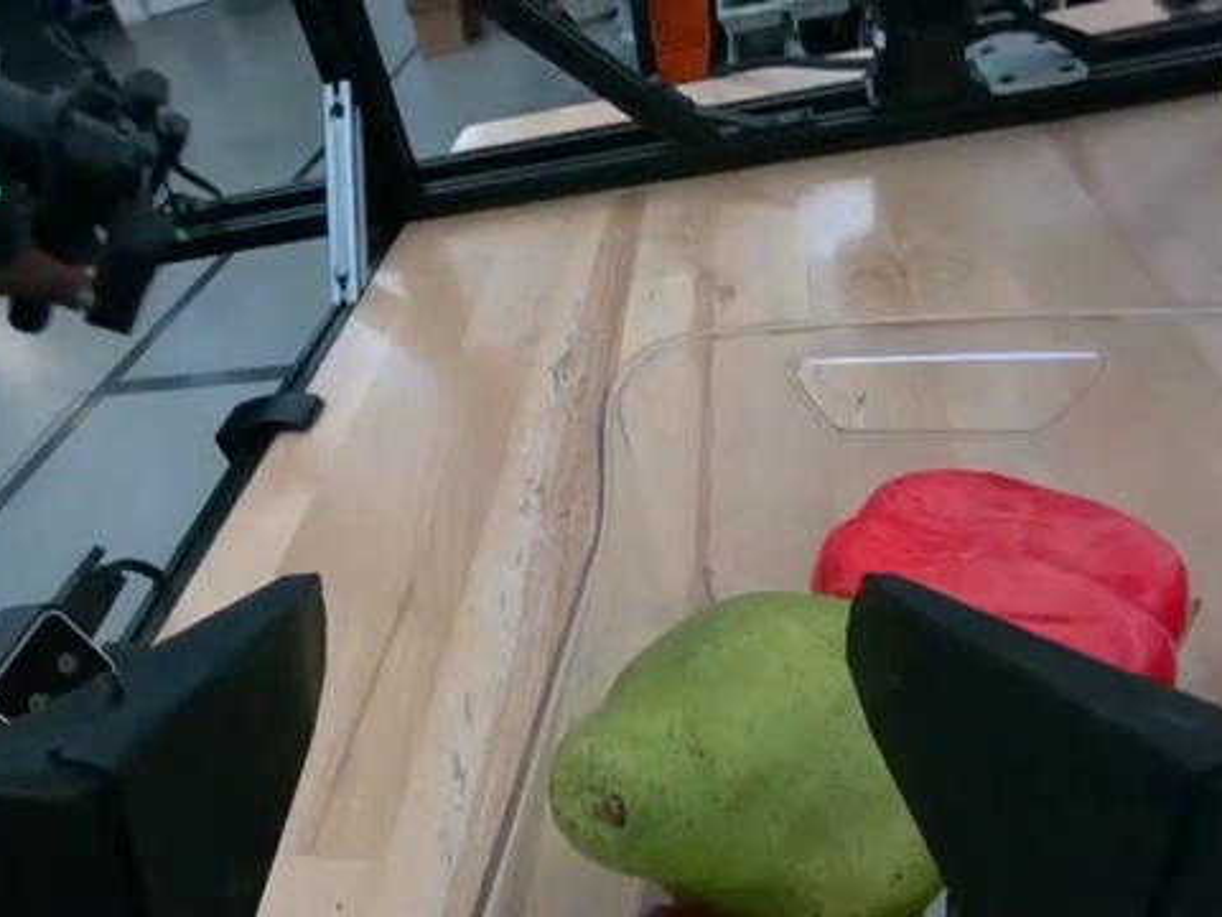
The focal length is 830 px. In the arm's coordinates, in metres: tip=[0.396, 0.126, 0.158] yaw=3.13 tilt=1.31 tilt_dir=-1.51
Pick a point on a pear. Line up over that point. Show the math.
Pear: at (754, 750)
Where the gripper would land: (667, 862)
Gap right in the image ≈ 0.020 m
Gap up in the image ≈ 0.015 m
Image right, in the arm's axes = (cos(yaw), sin(yaw)) = (cos(3.13), sin(3.13)) = (-1.000, 0.012)
Image up, in the arm's axes = (-sin(yaw), cos(yaw)) = (-0.012, -1.000)
Move = gap right * image right + gap up * image up = 0.020 * (-1.000, 0.012) + 0.015 * (-0.012, -1.000) = (-0.020, -0.015) m
New position = tip + move = (0.396, 0.126) + (-0.020, -0.015) = (0.376, 0.111) m
Distance to move = sqrt((-0.020)^2 + (-0.015)^2) = 0.025 m
Lined up already (within 0.02 m)? 0.025 >= 0.02, so no
